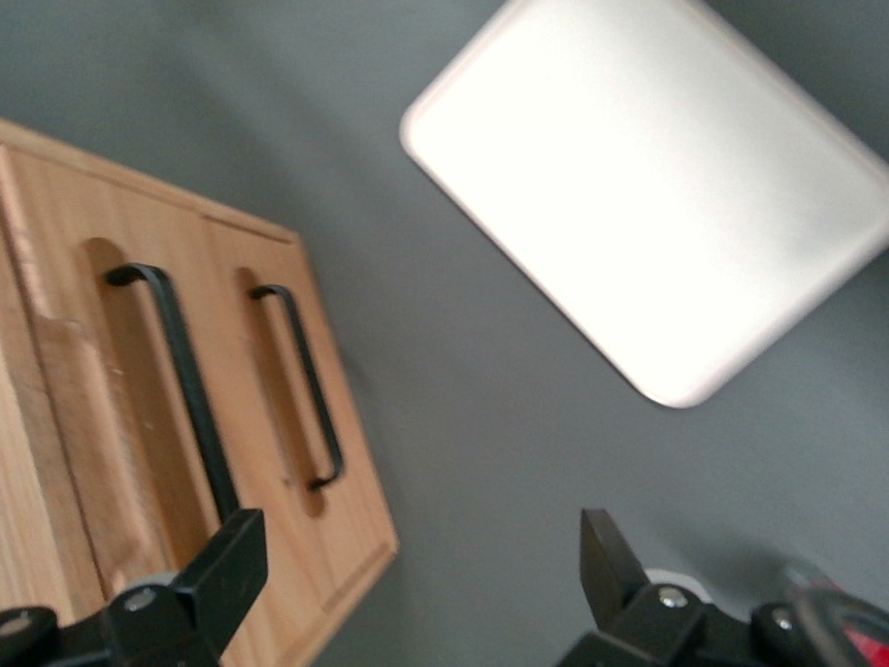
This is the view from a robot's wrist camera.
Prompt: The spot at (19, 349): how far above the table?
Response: The spot at (19, 349) is 33.0 cm above the table.

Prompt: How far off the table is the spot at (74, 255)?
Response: Relative to the table, the height of the spot at (74, 255) is 29.4 cm.

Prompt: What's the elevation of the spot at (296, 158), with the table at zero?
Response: Measured up from the table, the spot at (296, 158) is at 0.0 cm.

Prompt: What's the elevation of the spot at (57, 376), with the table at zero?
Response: The spot at (57, 376) is 31.7 cm above the table.

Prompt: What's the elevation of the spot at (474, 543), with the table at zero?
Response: Relative to the table, the height of the spot at (474, 543) is 0.0 cm.

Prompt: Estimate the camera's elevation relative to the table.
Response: The camera is 52.0 cm above the table.

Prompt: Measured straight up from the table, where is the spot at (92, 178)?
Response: Relative to the table, the height of the spot at (92, 178) is 26.5 cm.

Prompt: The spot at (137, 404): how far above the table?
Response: Relative to the table, the height of the spot at (137, 404) is 28.4 cm.

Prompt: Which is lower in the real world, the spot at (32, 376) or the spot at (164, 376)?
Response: The one that's lower is the spot at (164, 376).

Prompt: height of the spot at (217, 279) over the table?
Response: Measured up from the table, the spot at (217, 279) is at 17.4 cm.

